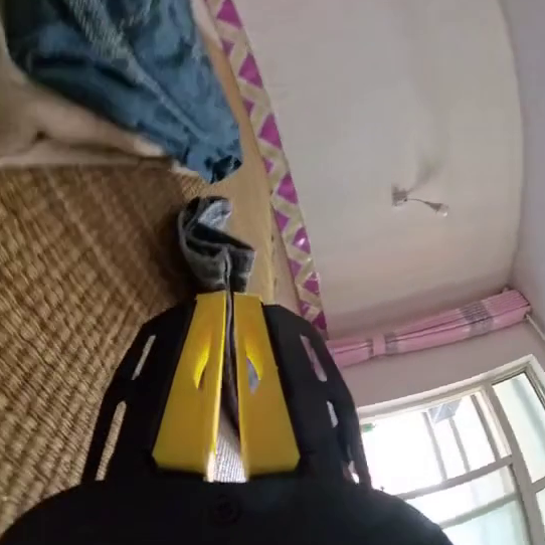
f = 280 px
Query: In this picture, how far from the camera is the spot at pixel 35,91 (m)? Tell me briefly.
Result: Approximately 0.10 m.
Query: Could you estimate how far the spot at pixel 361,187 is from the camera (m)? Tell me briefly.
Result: I'd say 2.33 m.
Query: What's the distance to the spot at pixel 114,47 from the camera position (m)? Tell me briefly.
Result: It's roughly 0.12 m from the lens.
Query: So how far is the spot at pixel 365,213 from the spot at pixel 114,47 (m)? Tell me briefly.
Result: Around 2.57 m, point to point.
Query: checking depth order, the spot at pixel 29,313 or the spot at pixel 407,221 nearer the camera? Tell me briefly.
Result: That would be the spot at pixel 29,313.
